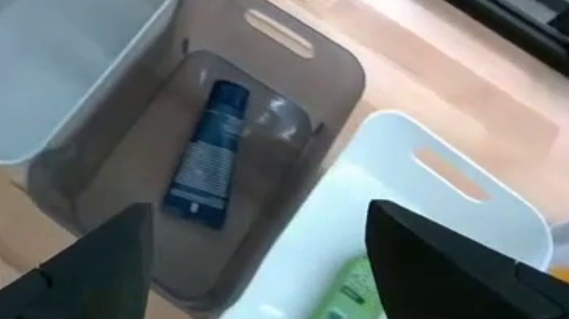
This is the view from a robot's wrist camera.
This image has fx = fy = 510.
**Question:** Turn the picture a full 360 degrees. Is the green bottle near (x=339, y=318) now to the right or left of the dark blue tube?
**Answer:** right

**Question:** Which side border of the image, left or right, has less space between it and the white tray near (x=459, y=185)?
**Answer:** right

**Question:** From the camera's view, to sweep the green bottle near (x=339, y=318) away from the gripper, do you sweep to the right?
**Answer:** yes

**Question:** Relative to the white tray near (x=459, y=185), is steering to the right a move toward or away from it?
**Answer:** toward

